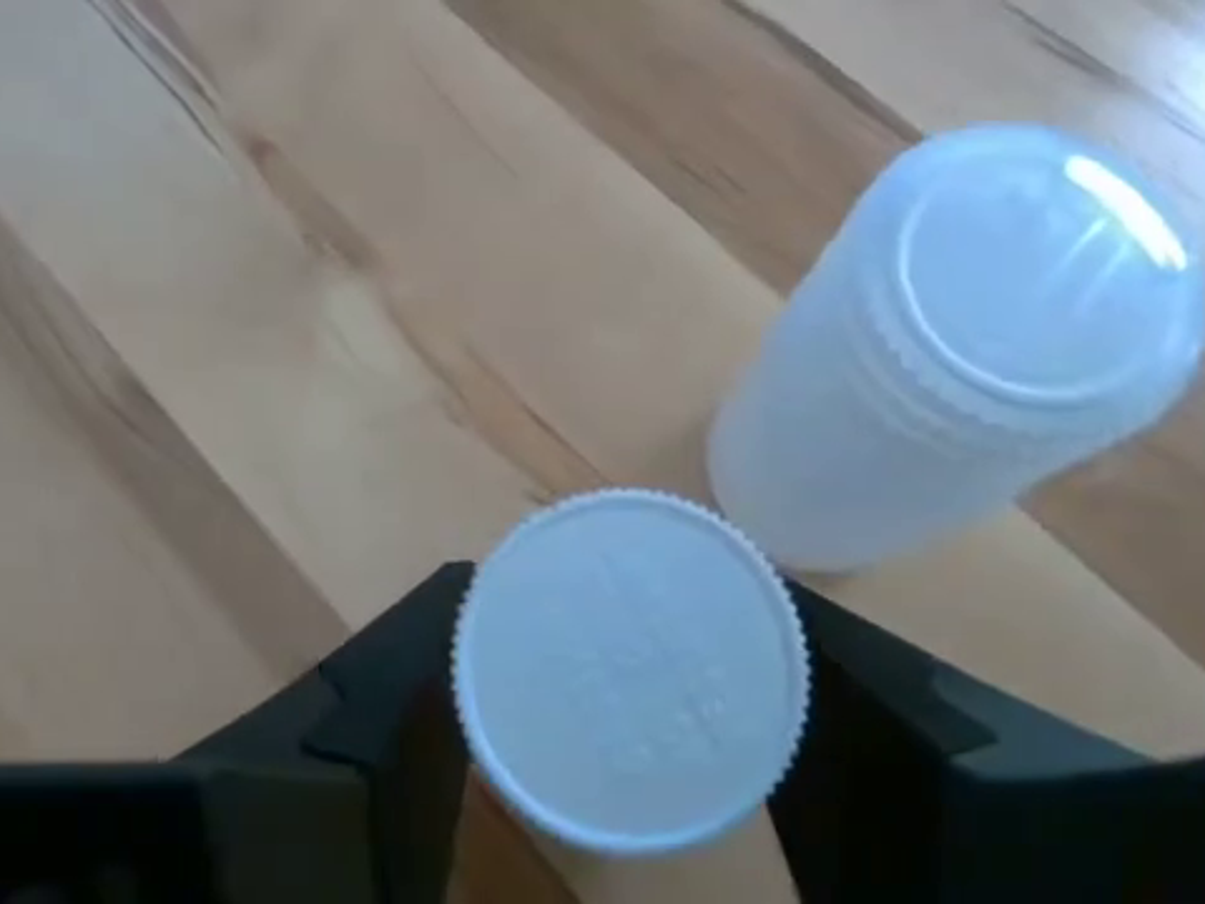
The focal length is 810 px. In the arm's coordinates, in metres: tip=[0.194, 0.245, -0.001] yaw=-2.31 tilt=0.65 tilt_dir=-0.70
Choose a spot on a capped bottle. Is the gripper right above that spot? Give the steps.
Capped bottle: at (631, 659)
Going straight down, the gripper lands at: (616, 589)
Gap right in the image ≈ -0.002 m
Gap up in the image ≈ -0.011 m
Image right, in the arm's axes = (cos(yaw), sin(yaw)) = (cos(-2.31), sin(-2.31)) = (-0.674, -0.739)
Image up, in the arm's axes = (-sin(yaw), cos(yaw)) = (0.739, -0.674)
Move = gap right × image right + gap up × image up = -0.002 × (-0.674, -0.739) + (-0.011) × (0.739, -0.674) = (-0.007, 0.009) m
Target = tip + move = (0.194, 0.245) + (-0.007, 0.009) = (0.187, 0.254) m
Length of the move = √((-0.007)² + 0.009²) = 0.011 m
Lined up (within 0.02 m)? 0.011 < 0.02, so yes
